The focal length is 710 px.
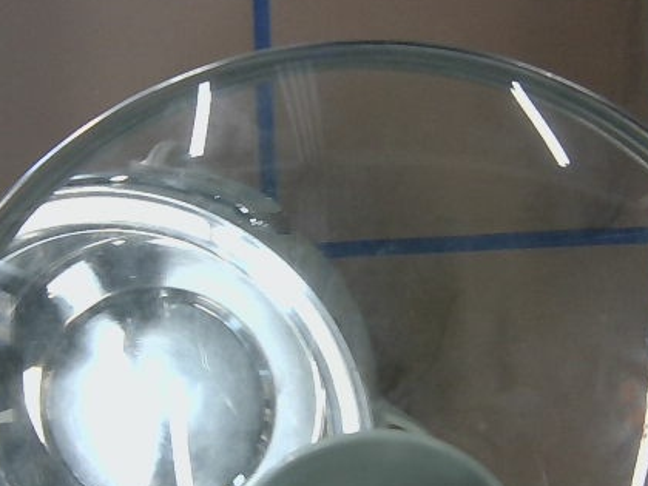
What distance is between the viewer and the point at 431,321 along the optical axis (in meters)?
0.412

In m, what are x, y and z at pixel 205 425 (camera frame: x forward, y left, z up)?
(0.268, 0.045, -0.069)

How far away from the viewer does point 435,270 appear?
0.416m

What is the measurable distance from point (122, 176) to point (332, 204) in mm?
186

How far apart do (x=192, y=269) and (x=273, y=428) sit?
0.069 metres

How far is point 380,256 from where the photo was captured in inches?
16.29

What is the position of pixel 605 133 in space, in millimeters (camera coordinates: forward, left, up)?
(184, -73, 28)

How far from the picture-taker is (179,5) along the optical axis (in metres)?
0.414

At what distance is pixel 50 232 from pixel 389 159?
0.218 meters

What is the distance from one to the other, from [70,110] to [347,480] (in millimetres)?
337

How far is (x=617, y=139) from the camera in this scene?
0.183 metres

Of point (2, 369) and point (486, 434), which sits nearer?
point (2, 369)

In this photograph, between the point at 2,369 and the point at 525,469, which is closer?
the point at 2,369

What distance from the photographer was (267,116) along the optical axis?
1.246 feet

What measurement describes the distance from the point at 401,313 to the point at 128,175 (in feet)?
0.715

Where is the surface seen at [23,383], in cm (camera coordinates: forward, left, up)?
(25.1, 10.6, -5.0)

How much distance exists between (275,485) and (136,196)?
0.417 ft

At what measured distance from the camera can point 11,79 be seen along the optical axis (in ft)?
1.381

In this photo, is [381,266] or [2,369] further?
[381,266]

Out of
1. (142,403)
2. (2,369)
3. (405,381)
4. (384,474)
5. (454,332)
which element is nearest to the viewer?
(384,474)

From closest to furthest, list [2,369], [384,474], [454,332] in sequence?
[384,474] → [2,369] → [454,332]

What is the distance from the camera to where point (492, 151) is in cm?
40.5

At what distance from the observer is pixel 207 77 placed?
181mm
